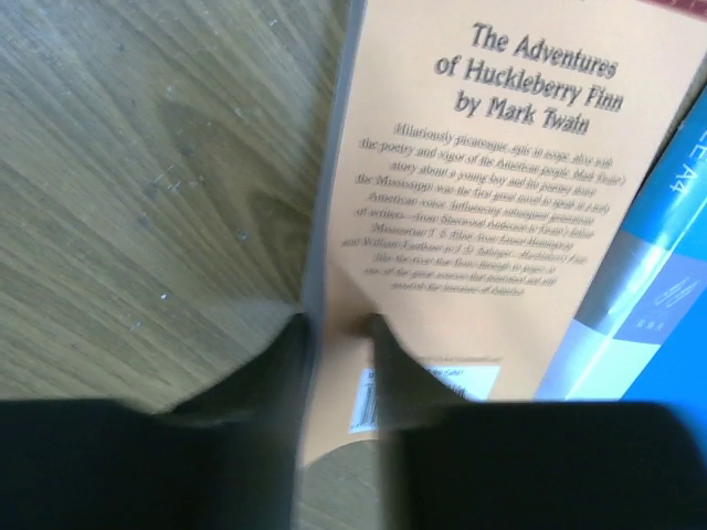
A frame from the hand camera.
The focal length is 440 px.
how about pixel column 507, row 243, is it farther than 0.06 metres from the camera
Yes
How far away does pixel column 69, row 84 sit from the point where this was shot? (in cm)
Roughly 11 centimetres
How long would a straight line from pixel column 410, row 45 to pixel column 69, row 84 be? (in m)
Roughly 0.09 metres
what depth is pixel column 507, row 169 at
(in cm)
Roughly 14 centimetres
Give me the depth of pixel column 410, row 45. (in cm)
Roughly 12 centimetres
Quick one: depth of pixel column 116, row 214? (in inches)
Roughly 5 inches
